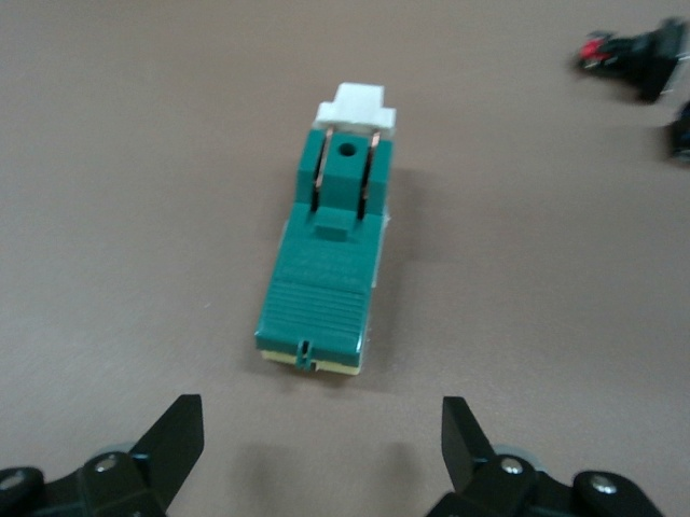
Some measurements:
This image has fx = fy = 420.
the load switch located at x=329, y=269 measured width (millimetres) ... 44
